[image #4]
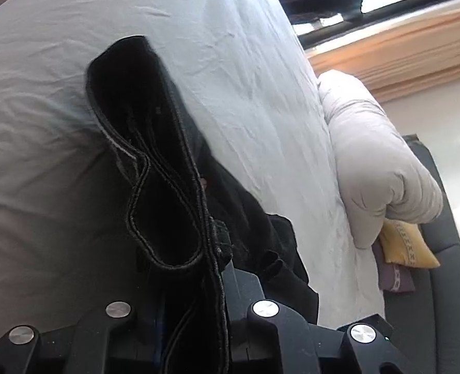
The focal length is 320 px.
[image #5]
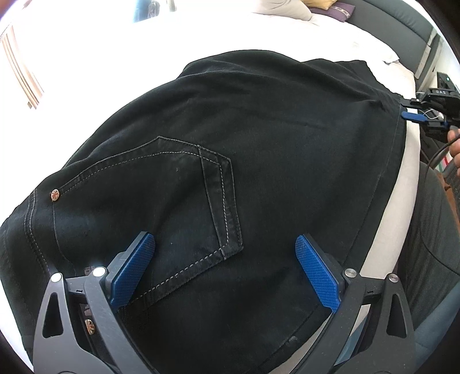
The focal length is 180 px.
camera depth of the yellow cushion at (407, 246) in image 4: 165 centimetres
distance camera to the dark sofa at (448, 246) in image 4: 177 centimetres
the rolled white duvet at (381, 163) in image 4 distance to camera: 126 centimetres
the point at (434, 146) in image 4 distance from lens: 243 centimetres
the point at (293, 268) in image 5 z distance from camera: 13 centimetres
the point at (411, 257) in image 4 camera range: 162 centimetres
